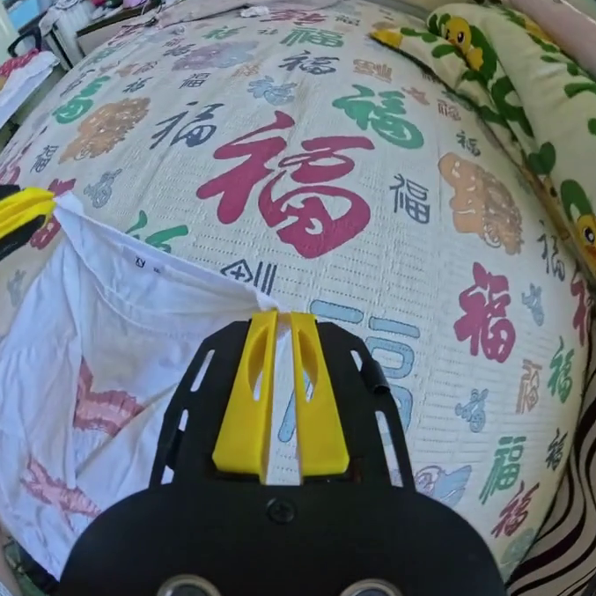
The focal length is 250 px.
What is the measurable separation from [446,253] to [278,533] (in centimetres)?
31.9

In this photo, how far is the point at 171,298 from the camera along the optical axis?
228mm

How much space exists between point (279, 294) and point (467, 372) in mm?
231

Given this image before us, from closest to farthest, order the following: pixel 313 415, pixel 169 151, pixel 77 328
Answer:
pixel 313 415
pixel 77 328
pixel 169 151

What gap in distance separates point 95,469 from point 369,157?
507 millimetres

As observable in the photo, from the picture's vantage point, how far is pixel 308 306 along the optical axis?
239 mm

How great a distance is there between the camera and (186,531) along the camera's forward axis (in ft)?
0.110

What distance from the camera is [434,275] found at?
264 millimetres

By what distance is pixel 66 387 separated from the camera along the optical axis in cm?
19.7

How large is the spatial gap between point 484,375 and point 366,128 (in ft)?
1.190

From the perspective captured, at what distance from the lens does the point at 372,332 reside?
239mm

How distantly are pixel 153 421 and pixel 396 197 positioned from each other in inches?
14.48

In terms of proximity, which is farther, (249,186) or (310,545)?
(249,186)

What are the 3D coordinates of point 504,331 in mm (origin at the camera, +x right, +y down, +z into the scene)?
(272, 36, 261)

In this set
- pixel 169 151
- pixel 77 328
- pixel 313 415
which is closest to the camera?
pixel 313 415

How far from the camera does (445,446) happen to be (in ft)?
0.719

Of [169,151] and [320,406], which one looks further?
[169,151]

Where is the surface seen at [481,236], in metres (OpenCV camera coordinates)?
(0.254, -0.091, 0.290)

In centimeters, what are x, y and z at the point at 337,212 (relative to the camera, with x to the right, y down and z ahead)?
(4.4, -9.5, 26.7)

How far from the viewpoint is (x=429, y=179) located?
0.301m

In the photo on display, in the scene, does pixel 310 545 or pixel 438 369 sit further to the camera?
pixel 438 369

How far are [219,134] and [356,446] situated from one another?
0.364 meters

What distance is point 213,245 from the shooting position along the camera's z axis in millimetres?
245
